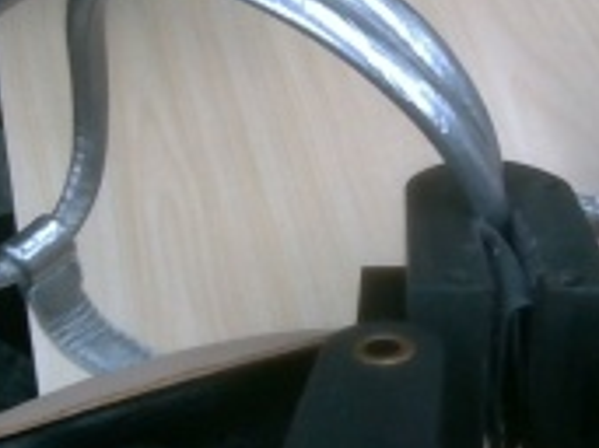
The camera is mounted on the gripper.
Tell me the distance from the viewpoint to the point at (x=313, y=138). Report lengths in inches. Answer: 14.3
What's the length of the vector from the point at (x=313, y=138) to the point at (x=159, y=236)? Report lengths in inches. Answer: 3.3
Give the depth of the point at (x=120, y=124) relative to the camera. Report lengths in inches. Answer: 14.8
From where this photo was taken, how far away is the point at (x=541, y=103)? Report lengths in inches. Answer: 14.1
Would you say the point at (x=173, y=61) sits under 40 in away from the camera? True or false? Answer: True
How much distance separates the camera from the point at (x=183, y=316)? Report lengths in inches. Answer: 13.2
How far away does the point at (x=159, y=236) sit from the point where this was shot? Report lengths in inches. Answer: 13.8
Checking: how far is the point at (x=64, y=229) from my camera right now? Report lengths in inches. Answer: 6.0
